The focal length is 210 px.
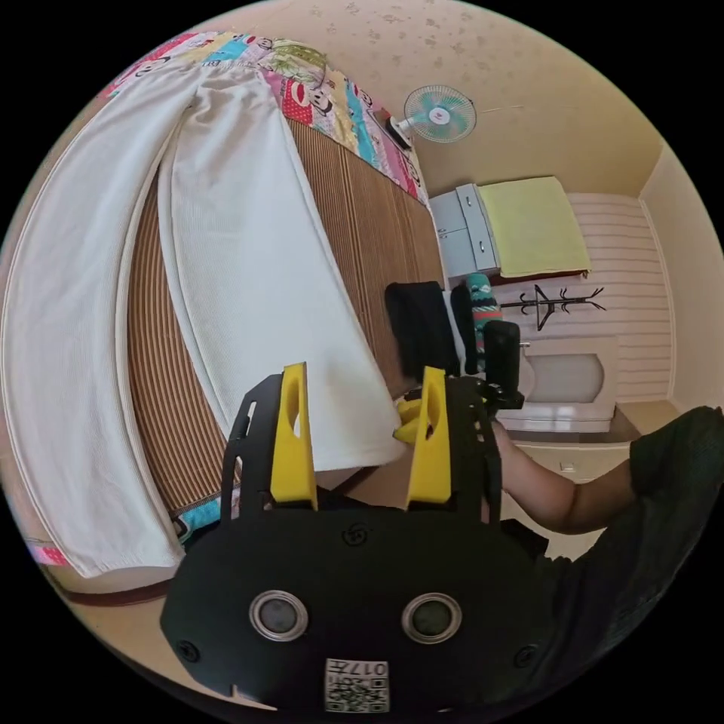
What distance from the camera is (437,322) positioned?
574 millimetres

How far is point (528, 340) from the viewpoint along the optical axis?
192.9cm

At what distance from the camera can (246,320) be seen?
0.805ft

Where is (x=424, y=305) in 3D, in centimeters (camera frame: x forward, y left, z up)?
(54.1, -15.5, 16.8)

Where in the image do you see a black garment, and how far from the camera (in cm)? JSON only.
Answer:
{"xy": [422, 332], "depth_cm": 54.3}

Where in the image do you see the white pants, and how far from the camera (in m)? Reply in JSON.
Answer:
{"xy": [240, 256], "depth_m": 0.235}

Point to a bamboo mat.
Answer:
(369, 225)

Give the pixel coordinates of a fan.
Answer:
(440,112)

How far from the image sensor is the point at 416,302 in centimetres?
52.1

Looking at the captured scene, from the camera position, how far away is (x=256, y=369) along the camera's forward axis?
0.818 ft

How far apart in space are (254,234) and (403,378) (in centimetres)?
46.8

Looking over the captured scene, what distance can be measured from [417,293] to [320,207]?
0.318 metres

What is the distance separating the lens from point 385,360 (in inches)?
20.21

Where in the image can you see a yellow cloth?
(528, 225)

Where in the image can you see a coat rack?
(553, 302)

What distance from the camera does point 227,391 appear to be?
229 millimetres

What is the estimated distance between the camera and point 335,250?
1.339 feet

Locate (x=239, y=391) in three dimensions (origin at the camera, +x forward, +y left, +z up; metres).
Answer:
(0.239, 0.160, -0.029)
